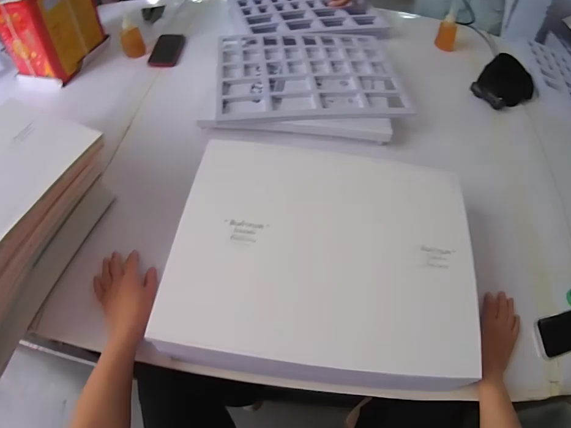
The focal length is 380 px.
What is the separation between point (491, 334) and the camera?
0.515m

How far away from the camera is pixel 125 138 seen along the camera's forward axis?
0.811 metres

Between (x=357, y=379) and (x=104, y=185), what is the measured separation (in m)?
0.600

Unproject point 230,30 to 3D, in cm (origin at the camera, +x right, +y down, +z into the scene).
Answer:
(-15.4, -54.1, 100.8)

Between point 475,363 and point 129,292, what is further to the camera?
point 129,292

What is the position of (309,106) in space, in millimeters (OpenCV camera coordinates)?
(51, -230, 784)

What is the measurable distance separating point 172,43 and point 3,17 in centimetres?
54.3

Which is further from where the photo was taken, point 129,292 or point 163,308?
point 129,292

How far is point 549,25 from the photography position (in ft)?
5.507

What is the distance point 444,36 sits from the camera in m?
1.015

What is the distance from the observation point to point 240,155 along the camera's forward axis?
2.017 ft

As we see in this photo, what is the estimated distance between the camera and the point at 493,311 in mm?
546

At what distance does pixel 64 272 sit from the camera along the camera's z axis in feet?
1.966

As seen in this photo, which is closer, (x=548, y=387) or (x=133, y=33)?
(x=548, y=387)

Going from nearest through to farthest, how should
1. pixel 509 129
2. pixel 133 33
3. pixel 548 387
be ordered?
pixel 548 387
pixel 509 129
pixel 133 33

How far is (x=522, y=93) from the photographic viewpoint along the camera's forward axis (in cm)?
92.2

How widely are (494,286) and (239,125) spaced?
58.8 cm

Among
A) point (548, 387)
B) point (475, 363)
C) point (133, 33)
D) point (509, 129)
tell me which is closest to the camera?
point (475, 363)

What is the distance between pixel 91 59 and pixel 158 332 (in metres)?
0.979

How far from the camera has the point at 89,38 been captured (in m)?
0.938

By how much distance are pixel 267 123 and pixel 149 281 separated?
1.265 feet

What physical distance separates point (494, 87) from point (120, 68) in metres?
1.061

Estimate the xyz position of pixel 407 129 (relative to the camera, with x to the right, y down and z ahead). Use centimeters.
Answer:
(26.7, -18.7, 78.2)
